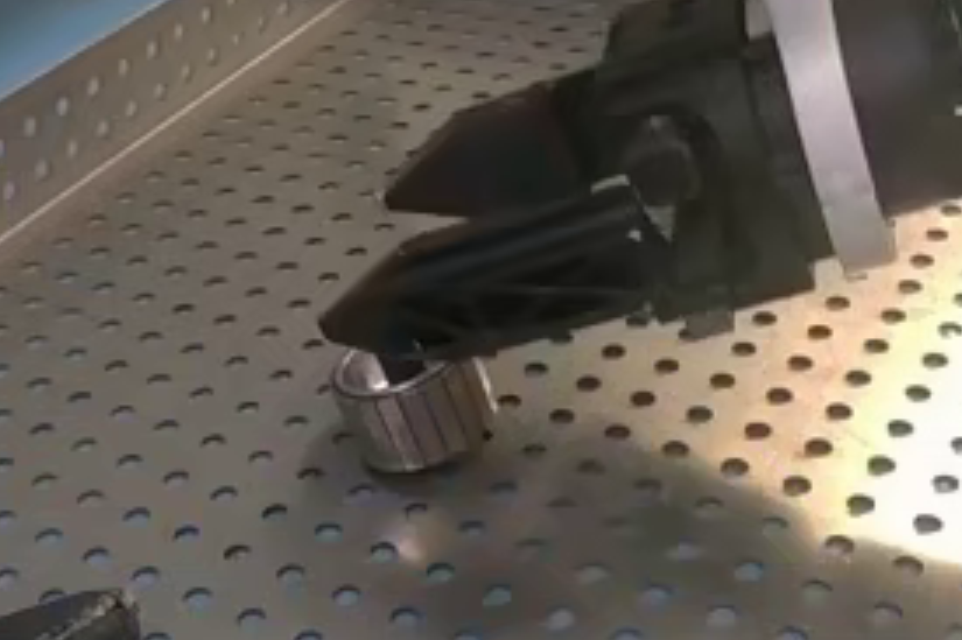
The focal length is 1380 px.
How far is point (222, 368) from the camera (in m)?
0.370
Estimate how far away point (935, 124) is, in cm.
25.5
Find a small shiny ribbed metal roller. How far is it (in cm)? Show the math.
Pixel: (414, 417)
Endpoints: (340, 409), (490, 422)
Span in pixels = sqrt((490 - 340)**2 + (422 - 409)**2) = 151 px
Physical span ~ 3.6 cm
Distance = focal length * physical span / span in pixels = 1380 * 3.6 / 151 = 32.9 cm
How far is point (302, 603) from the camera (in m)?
0.299
